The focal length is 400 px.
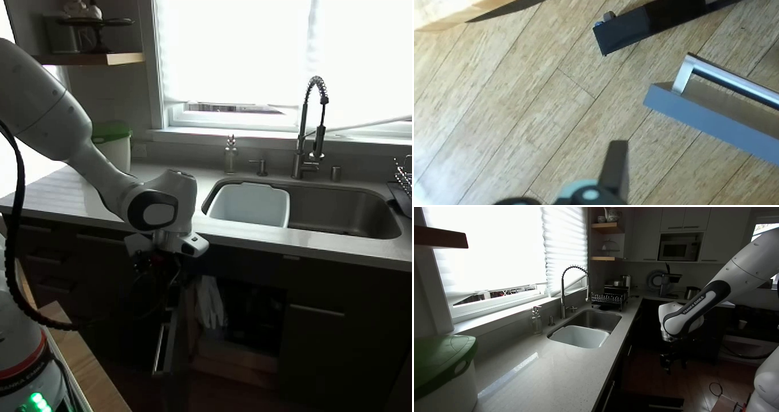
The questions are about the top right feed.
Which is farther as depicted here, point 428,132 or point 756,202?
point 428,132

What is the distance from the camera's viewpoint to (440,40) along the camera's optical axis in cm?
122.7

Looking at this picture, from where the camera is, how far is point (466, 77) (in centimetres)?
121.4

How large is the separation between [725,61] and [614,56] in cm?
29.7

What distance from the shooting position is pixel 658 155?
3.493 ft

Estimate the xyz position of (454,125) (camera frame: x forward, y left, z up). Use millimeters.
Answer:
(1239, 406, -68)

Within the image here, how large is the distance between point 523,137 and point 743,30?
2.217 feet

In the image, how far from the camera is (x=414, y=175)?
129.1 cm

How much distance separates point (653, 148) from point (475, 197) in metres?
0.556

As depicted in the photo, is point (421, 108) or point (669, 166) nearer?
point (669, 166)

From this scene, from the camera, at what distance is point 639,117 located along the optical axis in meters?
1.072

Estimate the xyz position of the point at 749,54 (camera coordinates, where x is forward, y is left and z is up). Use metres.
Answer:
(0.972, -0.391, 0.124)

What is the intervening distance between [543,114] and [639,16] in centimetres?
39.1

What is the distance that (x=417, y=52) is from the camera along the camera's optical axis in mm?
1251

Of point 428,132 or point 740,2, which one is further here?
point 428,132

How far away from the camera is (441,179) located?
126.8 centimetres

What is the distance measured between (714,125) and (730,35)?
74.3 cm

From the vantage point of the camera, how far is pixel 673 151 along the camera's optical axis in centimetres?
105.1

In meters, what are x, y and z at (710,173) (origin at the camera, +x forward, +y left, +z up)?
(1.025, -0.302, -0.188)

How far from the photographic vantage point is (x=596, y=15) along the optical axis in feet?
3.567

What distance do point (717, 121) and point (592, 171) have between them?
843 mm
